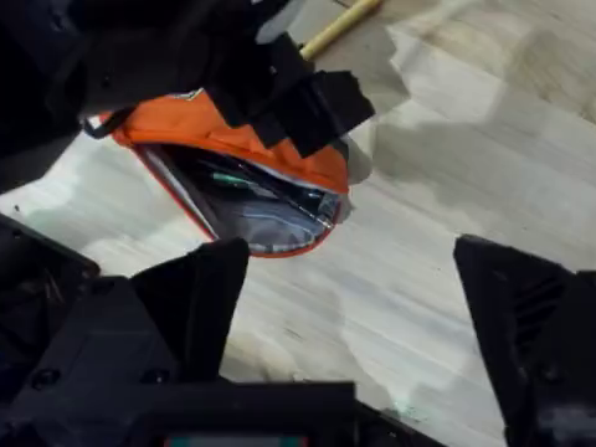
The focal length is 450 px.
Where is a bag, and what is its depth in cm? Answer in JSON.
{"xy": [258, 194], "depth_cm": 41.9}
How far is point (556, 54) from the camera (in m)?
0.353
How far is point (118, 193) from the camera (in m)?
0.500
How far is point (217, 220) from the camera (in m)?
0.383
